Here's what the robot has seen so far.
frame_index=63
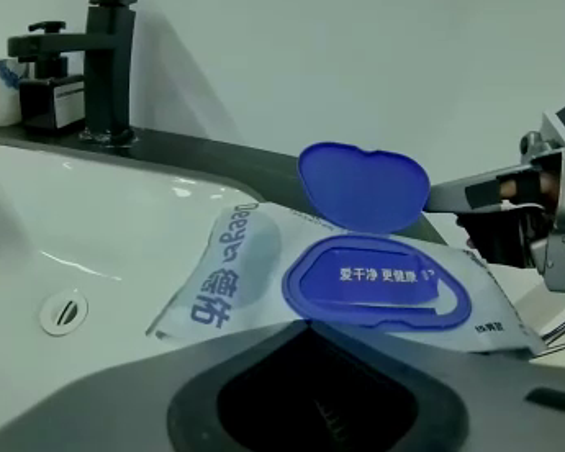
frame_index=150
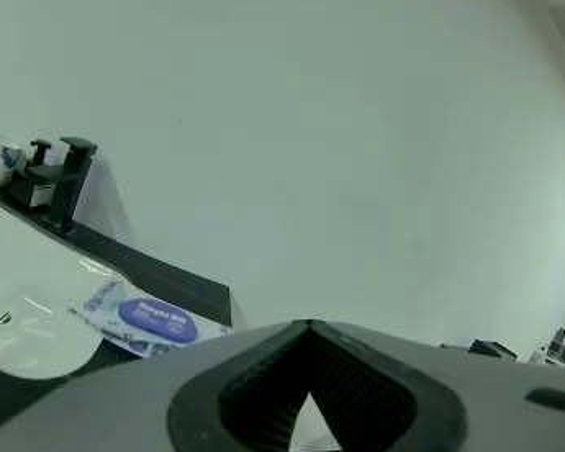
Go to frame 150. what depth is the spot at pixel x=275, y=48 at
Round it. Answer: Roughly 47 centimetres.
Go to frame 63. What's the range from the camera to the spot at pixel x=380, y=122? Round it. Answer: Roughly 30 centimetres.
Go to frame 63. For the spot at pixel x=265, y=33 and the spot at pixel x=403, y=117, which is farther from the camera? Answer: The spot at pixel x=403, y=117.
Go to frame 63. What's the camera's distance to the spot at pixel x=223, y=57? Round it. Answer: Roughly 26 centimetres.
